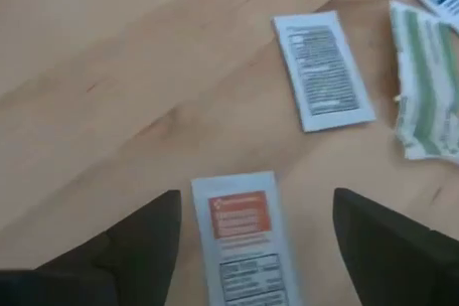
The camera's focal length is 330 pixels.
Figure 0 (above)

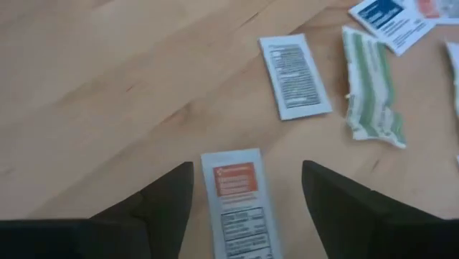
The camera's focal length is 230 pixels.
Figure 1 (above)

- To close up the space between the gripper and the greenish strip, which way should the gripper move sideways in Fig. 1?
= right
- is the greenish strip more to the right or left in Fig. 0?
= right
